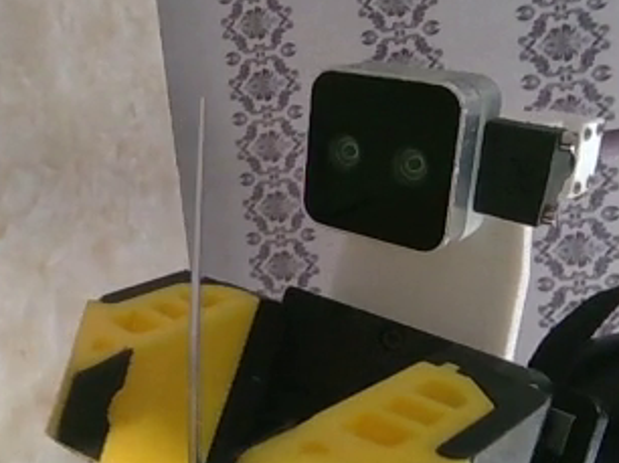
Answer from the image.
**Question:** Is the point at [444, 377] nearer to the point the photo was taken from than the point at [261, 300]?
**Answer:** Yes.

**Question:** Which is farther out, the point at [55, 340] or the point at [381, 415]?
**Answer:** The point at [55, 340], it's more distant.

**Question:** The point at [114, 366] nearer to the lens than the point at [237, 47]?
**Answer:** Yes.

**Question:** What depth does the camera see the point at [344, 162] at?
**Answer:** I'd say 0.204 m.

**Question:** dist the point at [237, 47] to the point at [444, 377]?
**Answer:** That's roughly 0.648 m.

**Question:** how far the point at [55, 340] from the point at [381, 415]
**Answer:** It's about 0.410 m.

